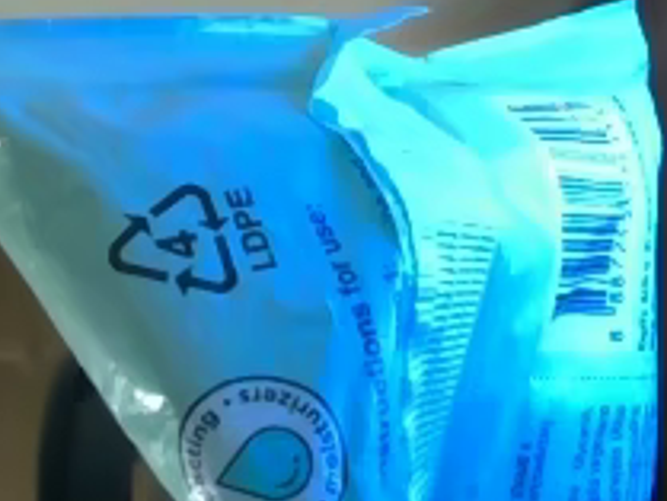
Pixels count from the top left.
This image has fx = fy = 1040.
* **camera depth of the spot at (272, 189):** 8.6 cm
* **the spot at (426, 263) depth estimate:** 9.3 cm
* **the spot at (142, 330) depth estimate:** 8.2 cm
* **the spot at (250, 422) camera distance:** 7.9 cm
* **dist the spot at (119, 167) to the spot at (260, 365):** 2.0 cm
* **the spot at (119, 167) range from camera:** 8.5 cm
